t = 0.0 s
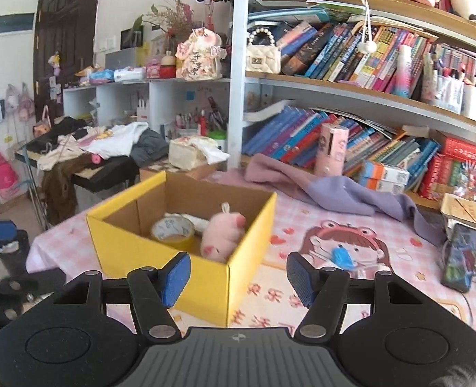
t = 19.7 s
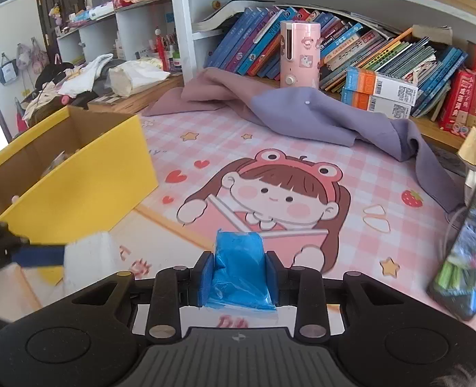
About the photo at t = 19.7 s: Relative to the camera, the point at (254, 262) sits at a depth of 12.8 cm.
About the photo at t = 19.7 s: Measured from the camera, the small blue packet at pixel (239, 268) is 12.6 cm away.
